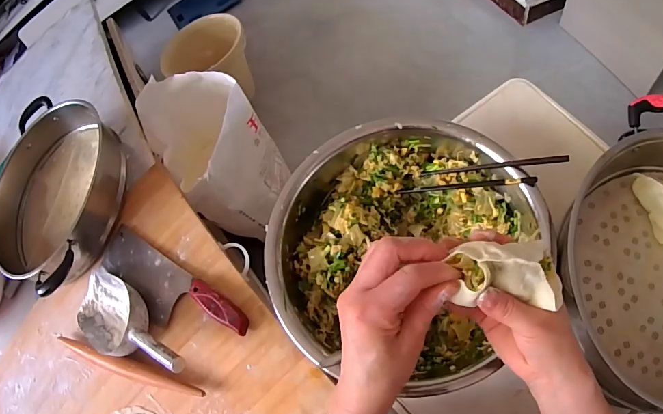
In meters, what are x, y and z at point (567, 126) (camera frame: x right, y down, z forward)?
(0.368, -0.134, 0.583)

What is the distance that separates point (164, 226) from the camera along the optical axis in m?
0.630

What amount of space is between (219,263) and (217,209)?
0.807ft

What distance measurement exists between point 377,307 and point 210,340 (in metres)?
0.346

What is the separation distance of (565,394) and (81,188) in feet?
2.692

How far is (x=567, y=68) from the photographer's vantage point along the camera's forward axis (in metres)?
1.125

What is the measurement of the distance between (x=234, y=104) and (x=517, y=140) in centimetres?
47.7

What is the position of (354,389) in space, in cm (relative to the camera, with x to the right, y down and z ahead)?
(1.3, 13.4, 29.0)

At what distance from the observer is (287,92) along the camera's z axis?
130.0 cm

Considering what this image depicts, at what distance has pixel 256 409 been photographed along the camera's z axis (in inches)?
19.03

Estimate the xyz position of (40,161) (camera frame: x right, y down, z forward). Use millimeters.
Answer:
(-626, -100, 731)

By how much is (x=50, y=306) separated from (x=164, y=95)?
44.4 centimetres

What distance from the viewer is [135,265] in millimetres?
603

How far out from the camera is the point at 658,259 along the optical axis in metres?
0.404

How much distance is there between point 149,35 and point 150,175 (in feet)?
3.813

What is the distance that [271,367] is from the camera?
1.650 feet

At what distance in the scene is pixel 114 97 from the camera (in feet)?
2.718

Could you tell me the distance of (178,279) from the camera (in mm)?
573
